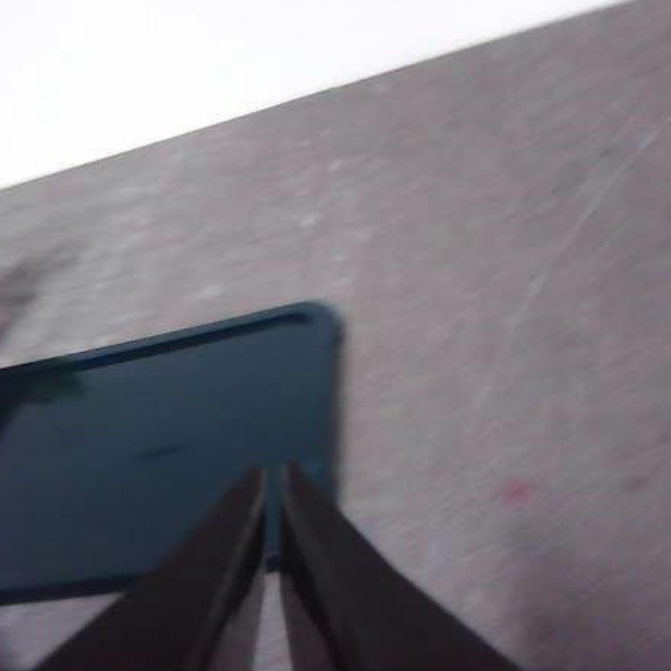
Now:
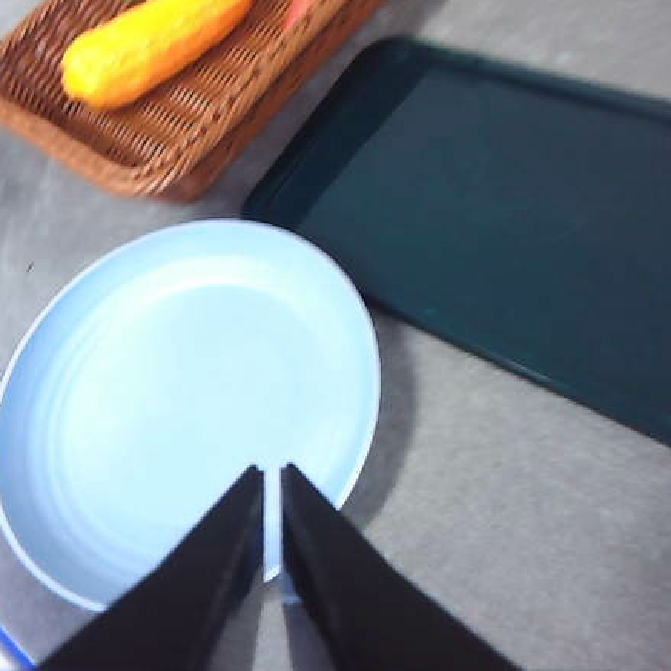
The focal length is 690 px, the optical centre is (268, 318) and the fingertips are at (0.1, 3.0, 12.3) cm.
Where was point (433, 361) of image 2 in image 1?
[25, 623]
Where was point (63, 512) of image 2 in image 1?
out of view
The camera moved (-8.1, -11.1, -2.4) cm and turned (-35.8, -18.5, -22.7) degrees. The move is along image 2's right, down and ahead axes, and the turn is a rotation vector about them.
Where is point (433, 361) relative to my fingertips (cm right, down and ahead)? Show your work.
Match in image 1: (25, 623)
Lens distortion: small
Corrected for the turn = (25, 623) rotated by (35.8, 18.5, 22.7) degrees = (257, 111)
Parallax in y = 111 - 361 = -250 px
Pixels from centre = 111 - 318 = -207 px
Depth = (focal length * move down - pixels from centre * move ahead) / parallax = (690 * (-11.1) - (-207) * (-2.4)) / (-250) = (-7659 - 496.8) / (-250) = -8155.8 / (-250) = 32.6 cm
Right of the camera = (x - centre x) * depth / focal length = (433 - 268) * 32.6 / 690 = 7.8 cm
Down from the camera = (y - centre y) * depth / focal length = (361 - 318) * 32.6 / 690 = 2.0 cm
From the fingertips = (right, down, depth) - fingertips = (7.8, 2.0, 32.6) - (0.1, 3.0, 12.3) = (7.7, -1.0, 20.3) cm
Is that point where the fingertips would close? no
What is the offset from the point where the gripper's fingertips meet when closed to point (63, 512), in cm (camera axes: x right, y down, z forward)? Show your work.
Match in image 1: out of view, so can't triangulate
Depth by eye ~ 34.3 cm
Right of the camera = (x - centre x) * depth / focal length = (63 - 268) * 34.3 / 690 = -10.2 cm
Down from the camera = (y - centre y) * depth / focal length = (512 - 318) * 34.3 / 690 = 9.6 cm
From the fingertips = (right, down, depth) - fingertips = (-10.2, 9.6, 34.3) - (0.1, 3.0, 12.3) = (-10.3, 6.6, 22.0) cm
Is that point where the fingertips would close? no
